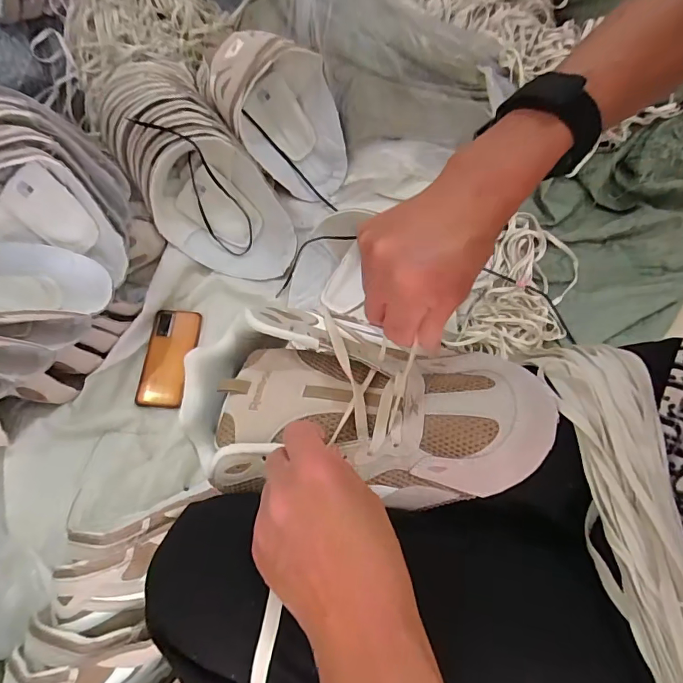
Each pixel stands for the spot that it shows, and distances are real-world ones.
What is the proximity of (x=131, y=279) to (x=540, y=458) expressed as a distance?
2.318ft

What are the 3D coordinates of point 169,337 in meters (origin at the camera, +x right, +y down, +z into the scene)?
(-0.282, -0.007, 0.728)

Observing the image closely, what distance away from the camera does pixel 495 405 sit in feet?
0.94

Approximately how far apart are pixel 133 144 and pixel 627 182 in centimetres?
82.7

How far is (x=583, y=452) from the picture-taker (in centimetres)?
29.5

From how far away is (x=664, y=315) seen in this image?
0.72 metres

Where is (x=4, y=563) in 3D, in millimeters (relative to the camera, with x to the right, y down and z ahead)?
(-424, 280, 557)

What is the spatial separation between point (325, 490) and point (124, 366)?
0.60 meters

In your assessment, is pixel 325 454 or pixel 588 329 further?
pixel 588 329

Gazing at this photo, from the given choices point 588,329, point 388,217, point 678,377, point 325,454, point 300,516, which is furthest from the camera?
point 588,329

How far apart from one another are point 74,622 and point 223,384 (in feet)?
1.08

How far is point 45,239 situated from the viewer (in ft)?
2.15

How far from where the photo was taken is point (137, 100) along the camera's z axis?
0.72 m

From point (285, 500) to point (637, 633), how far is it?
9.10 inches

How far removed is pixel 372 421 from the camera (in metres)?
0.30

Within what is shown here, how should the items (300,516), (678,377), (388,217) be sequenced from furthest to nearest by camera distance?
(678,377) → (388,217) → (300,516)

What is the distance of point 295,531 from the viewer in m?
0.20

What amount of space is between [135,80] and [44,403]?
54.2 cm

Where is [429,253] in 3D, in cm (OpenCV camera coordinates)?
(4.6, -4.6, 23.2)

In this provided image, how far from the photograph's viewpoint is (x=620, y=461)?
0.29m

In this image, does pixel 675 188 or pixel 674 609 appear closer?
pixel 674 609

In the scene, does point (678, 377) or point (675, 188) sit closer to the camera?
point (678, 377)

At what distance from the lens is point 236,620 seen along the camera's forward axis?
263 millimetres
